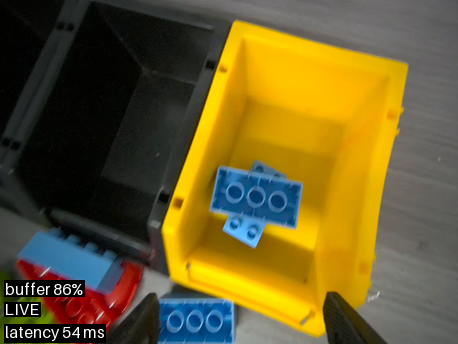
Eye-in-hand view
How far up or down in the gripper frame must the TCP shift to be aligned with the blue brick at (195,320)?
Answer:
Looking through the wrist camera, the vertical separation between the gripper's forward line and the blue brick at (195,320) is 91 mm down.
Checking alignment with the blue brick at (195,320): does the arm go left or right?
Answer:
Aligning the TCP with the blue brick at (195,320) requires a shift to the left.
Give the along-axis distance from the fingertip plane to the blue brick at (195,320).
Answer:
Along the tool axis, the blue brick at (195,320) sits beyond the tool tip by 50 mm.
